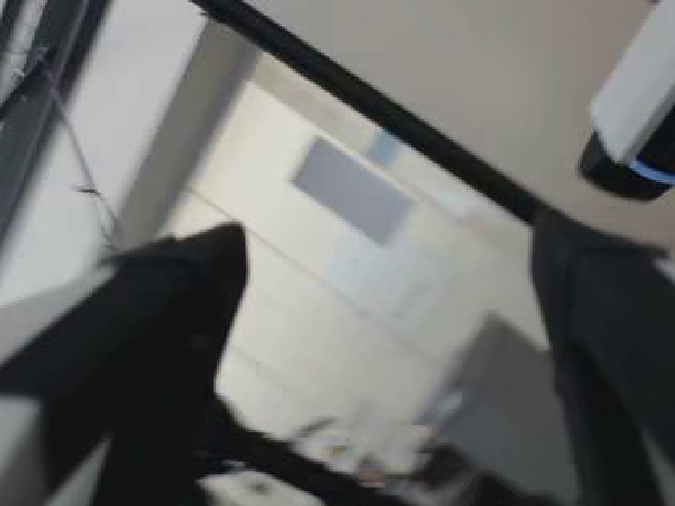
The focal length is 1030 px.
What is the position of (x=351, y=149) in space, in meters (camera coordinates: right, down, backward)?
(0.044, -0.315, -3.104)

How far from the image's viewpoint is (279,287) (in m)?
3.239

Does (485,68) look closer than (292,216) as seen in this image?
Yes

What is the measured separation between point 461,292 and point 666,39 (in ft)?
9.196

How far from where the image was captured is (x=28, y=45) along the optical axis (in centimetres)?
269.9

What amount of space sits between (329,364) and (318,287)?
251mm

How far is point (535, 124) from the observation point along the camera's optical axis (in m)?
1.449

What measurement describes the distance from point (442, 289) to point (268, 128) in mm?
729

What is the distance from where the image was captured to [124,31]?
2.902 metres

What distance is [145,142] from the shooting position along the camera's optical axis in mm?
3268

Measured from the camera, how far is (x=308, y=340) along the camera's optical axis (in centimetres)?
324.7

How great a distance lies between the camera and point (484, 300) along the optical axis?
10.070ft

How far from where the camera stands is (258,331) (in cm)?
328.6

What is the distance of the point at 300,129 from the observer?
10.314 ft

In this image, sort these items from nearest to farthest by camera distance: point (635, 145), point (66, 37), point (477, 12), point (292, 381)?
point (635, 145) < point (477, 12) < point (66, 37) < point (292, 381)

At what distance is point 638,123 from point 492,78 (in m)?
1.192

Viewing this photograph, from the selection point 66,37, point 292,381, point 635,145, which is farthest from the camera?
point 292,381

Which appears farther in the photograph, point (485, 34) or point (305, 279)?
point (305, 279)

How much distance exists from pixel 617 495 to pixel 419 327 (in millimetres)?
3054

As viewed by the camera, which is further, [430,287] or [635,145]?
[430,287]

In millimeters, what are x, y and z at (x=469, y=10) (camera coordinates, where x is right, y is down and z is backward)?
(188, -346, -1458)

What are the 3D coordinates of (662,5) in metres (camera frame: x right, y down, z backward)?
(0.099, -0.075, -0.310)

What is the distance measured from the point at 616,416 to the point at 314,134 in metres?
3.054
